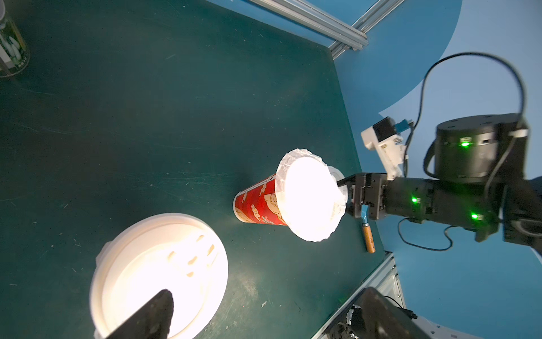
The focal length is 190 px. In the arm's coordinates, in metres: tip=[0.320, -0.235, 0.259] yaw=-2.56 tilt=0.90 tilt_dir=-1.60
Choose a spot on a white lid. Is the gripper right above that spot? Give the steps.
White lid: pixel (168, 252)
Where the gripper would land: (216, 268)
Error right in the image ≈ -0.035 m
Error up in the image ≈ 0.014 m
Image right, in the arm's axes = (cos(yaw), sin(yaw)) = (cos(-2.56), sin(-2.56)) = (-0.836, -0.549)
Image up, in the arm's axes = (-sin(yaw), cos(yaw)) = (0.549, -0.836)
Move = error right × image right + error up × image up = -0.035 × (-0.836, -0.549) + 0.014 × (0.549, -0.836) = (0.037, 0.008) m
Goal = tip + move = (0.320, -0.235) + (0.037, 0.008) = (0.357, -0.227) m
Distance to move = √(0.037² + 0.008²) = 0.038 m
Lined up (within 0.02 m)? 0.038 ≥ 0.02, so no
